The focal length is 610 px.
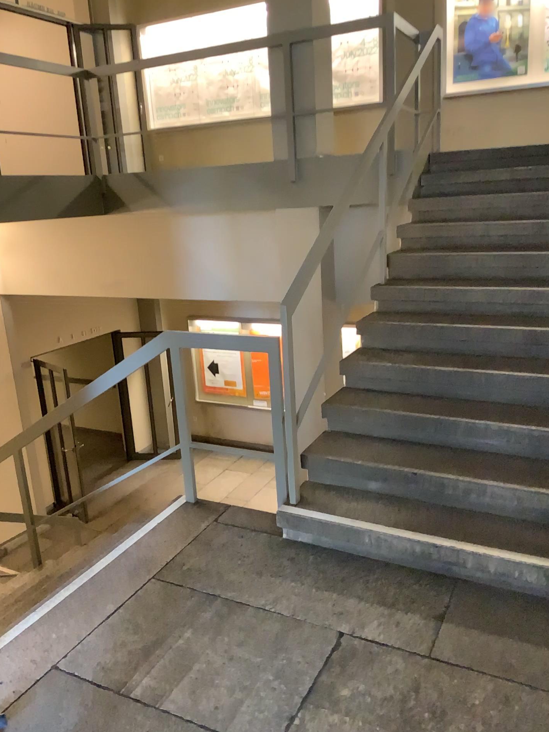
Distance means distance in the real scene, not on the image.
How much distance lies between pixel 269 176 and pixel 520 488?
10.7 feet

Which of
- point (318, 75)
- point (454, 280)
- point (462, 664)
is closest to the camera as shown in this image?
point (462, 664)

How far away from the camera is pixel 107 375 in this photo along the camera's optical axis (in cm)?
333

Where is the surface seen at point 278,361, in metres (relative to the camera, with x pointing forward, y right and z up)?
(2.71, 0.02, 0.02)

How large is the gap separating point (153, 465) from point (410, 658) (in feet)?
5.67

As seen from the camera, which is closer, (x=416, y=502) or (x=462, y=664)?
(x=462, y=664)

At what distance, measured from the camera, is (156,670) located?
2.11 metres

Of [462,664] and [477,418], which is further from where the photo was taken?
[477,418]

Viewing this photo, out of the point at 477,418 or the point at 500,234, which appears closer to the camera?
the point at 477,418

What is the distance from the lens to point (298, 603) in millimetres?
2402

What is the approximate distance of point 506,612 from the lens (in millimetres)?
2299

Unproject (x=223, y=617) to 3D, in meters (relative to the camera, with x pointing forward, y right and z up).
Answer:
(2.35, -0.20, -0.96)

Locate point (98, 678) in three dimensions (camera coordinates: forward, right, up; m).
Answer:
(2.09, -0.60, -1.06)

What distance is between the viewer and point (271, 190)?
15.7 ft

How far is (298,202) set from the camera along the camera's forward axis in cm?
463

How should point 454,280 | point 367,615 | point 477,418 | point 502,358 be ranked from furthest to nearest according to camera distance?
point 454,280 > point 502,358 > point 477,418 > point 367,615

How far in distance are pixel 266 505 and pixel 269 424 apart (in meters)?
0.43

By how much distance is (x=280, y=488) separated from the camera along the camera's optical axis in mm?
2898

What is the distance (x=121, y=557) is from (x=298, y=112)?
137 inches

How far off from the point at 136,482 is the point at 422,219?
2670 mm

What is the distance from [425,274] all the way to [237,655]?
102 inches

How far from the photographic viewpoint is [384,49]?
423cm

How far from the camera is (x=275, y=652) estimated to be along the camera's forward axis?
2.16 m
